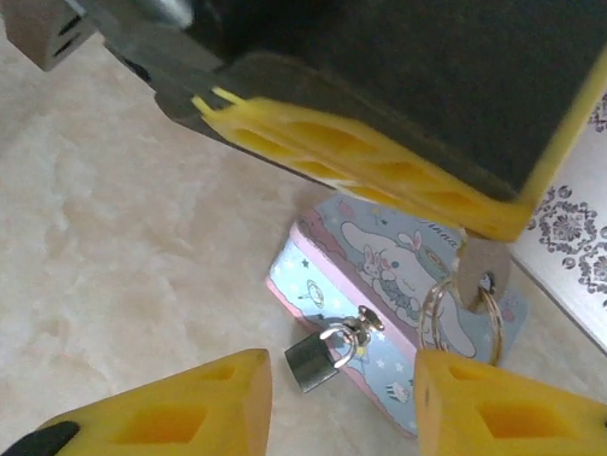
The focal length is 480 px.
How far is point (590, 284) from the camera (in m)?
0.522
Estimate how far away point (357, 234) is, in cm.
35.5
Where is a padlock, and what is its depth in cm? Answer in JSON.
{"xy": [312, 363], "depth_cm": 32.5}
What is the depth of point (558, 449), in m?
0.059
